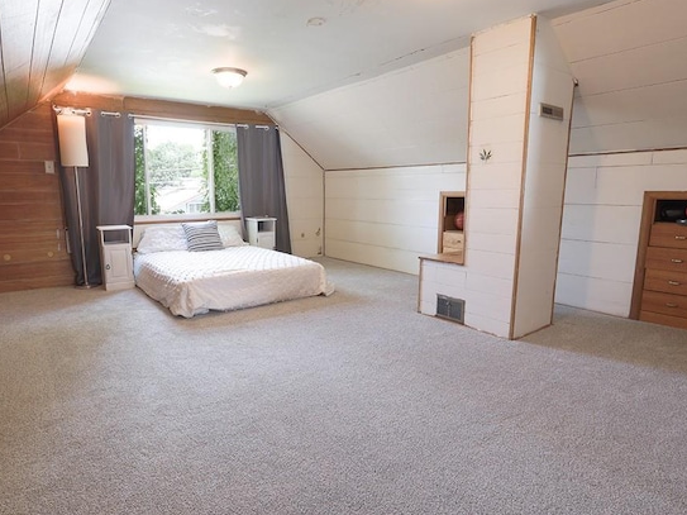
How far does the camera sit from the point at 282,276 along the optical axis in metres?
4.31

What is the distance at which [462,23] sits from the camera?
3095 millimetres

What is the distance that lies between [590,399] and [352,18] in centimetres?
288

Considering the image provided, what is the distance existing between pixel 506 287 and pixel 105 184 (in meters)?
4.67

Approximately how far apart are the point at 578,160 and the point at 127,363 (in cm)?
421

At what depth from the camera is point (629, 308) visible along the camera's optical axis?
3804 mm

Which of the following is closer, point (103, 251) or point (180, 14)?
point (180, 14)

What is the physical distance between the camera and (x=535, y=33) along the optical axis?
2.96m

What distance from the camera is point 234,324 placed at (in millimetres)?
3689

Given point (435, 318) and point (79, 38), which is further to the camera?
point (435, 318)

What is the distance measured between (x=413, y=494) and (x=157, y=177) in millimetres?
5452

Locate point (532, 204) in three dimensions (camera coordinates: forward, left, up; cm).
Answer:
(317, -141, 40)

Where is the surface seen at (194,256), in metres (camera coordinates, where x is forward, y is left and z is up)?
(5.03, 1.72, 0.01)

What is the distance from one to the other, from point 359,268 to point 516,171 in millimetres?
3346

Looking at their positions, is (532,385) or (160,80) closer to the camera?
(532,385)

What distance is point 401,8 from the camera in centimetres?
285

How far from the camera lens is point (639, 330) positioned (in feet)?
11.4

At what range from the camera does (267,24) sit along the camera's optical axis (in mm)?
3150

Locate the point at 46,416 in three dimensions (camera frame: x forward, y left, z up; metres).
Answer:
(2.21, 1.51, -0.81)

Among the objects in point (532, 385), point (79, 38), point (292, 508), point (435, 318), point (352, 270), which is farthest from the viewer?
point (352, 270)

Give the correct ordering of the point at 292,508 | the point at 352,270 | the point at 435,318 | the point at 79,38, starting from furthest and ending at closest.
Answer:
1. the point at 352,270
2. the point at 435,318
3. the point at 79,38
4. the point at 292,508

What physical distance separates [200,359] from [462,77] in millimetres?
3249

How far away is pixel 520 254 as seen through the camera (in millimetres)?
3176
